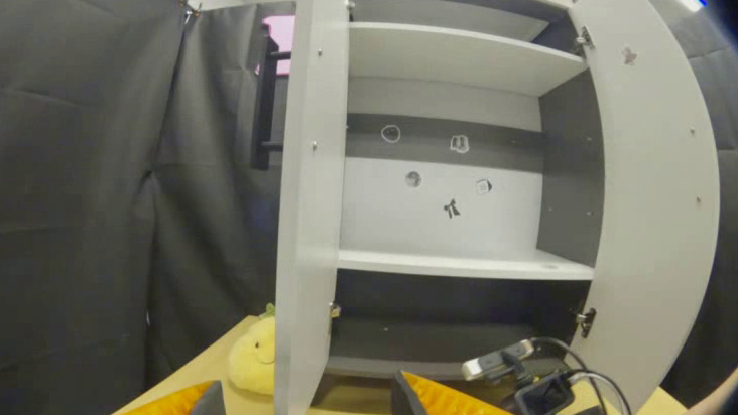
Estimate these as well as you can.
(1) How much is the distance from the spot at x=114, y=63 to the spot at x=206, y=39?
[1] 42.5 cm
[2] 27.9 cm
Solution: [1]
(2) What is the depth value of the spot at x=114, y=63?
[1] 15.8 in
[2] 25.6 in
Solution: [2]
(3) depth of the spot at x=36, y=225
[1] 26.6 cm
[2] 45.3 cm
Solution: [2]
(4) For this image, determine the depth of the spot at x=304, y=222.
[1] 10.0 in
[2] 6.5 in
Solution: [1]
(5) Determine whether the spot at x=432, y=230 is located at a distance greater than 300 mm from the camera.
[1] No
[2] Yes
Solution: [2]
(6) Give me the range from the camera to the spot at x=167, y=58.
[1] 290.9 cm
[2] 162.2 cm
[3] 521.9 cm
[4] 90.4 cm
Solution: [4]
